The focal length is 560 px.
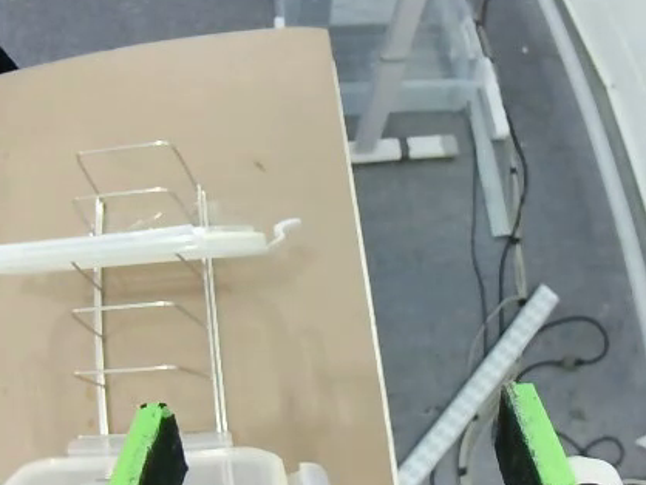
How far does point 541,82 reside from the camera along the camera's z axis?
5.277 ft

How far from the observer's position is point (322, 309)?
1.400ft

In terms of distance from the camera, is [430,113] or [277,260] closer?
[277,260]

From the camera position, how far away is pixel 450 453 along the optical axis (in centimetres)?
125.4

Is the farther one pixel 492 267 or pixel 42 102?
pixel 492 267

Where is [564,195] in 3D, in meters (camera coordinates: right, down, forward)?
(0.681, -0.141, 1.493)

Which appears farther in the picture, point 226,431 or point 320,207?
point 320,207

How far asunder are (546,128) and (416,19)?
800mm

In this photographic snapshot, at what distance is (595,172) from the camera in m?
1.524

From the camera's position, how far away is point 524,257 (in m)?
1.426

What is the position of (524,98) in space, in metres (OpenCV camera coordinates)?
(0.599, -0.442, 1.585)

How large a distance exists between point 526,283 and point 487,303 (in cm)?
12.7

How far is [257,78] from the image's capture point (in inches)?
19.19

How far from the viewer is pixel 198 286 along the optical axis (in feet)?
1.400

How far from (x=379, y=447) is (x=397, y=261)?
1020 millimetres

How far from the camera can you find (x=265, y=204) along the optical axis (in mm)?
451

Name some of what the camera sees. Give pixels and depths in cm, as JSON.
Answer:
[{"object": "rack", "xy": [153, 289], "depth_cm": 42.4}]

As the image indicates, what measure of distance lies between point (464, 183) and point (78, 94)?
1.172m
